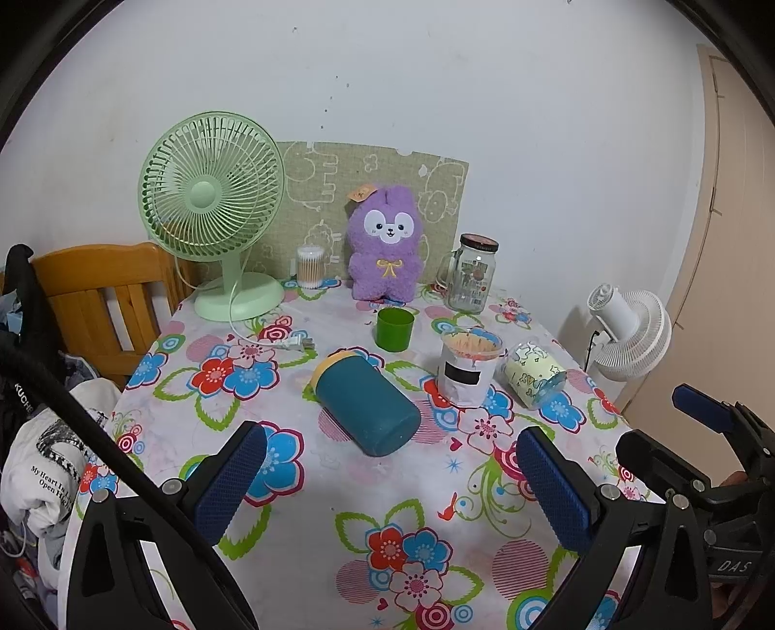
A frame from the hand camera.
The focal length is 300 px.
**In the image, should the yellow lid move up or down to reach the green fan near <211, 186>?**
Up

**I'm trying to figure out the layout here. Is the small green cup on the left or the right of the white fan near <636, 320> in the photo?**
Left

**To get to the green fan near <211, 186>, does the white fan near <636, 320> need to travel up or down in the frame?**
Up

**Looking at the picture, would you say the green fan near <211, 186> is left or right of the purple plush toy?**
Left

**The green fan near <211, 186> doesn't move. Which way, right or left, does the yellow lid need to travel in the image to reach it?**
Left

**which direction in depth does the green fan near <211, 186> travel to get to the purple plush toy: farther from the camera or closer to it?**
Farther

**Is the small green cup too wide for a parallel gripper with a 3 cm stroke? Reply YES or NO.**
YES

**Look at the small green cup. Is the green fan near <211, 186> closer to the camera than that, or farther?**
Closer

